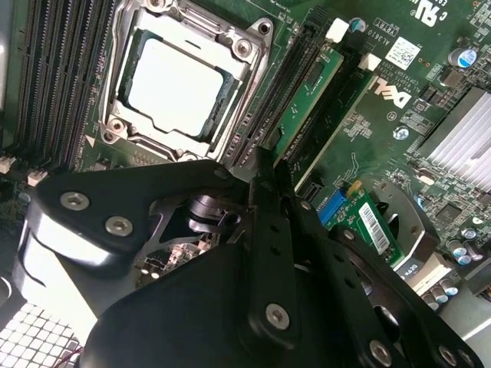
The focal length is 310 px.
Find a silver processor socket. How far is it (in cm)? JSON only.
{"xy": [186, 72], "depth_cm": 15.6}
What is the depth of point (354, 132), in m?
0.171
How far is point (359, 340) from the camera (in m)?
0.066
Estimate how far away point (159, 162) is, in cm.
19.1
